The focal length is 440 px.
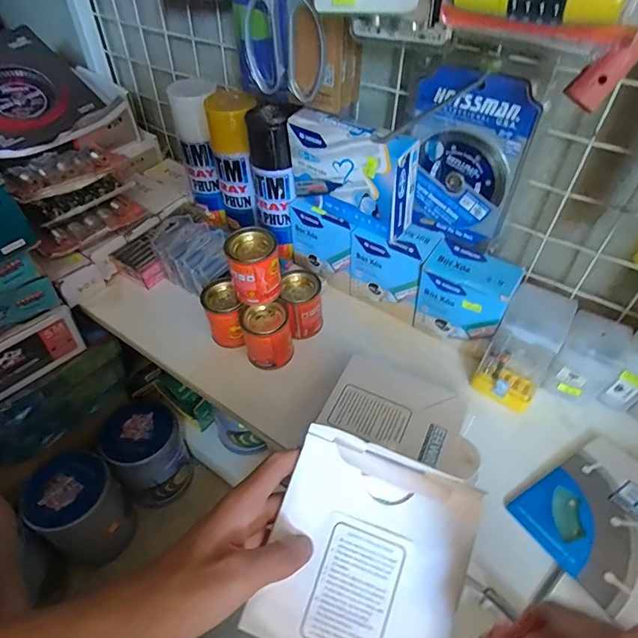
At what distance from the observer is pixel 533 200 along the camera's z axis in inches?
18.74

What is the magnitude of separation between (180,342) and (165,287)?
8.9cm

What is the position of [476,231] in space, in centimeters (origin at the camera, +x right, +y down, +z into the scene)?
(17.5, -9.8, 49.3)

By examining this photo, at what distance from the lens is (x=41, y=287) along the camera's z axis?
0.530m

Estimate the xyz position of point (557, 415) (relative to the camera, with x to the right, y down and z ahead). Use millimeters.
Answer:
(256, 103, 478)

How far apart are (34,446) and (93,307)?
21.2cm

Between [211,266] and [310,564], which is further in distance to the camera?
[211,266]

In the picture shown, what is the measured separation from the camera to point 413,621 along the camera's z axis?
28.7 centimetres

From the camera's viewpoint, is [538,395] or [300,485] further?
[538,395]

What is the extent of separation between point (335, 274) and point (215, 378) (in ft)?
0.850

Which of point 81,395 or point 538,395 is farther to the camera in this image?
point 81,395

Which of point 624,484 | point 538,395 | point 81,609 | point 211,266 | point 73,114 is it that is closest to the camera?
point 81,609

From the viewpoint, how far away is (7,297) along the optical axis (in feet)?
1.659

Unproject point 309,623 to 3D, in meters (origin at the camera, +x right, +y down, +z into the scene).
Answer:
(-0.006, 0.197, 0.288)

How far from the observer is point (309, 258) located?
598 millimetres

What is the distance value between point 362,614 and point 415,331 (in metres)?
0.334

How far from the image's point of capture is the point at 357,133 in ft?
1.480

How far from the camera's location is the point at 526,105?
0.395m

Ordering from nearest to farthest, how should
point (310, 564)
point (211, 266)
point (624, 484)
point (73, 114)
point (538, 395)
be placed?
point (310, 564)
point (624, 484)
point (538, 395)
point (211, 266)
point (73, 114)

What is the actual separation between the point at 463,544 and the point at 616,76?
327 millimetres

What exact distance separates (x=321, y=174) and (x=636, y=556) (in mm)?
458

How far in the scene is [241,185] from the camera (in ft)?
1.917

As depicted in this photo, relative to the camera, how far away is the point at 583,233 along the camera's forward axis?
47.1 cm
